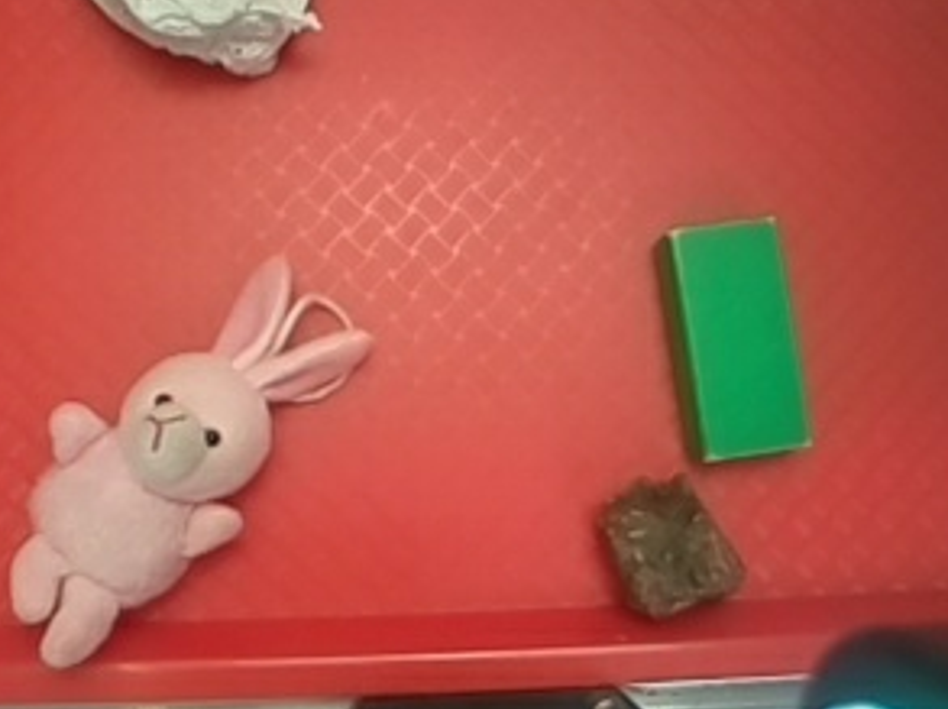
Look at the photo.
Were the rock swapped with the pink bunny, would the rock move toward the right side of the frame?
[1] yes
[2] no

[2]

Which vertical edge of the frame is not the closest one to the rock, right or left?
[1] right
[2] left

[2]

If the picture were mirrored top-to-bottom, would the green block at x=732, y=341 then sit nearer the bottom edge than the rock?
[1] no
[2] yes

[2]

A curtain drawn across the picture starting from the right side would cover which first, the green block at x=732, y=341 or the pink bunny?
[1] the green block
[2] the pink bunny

[1]

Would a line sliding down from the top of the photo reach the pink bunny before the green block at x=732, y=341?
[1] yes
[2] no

[2]

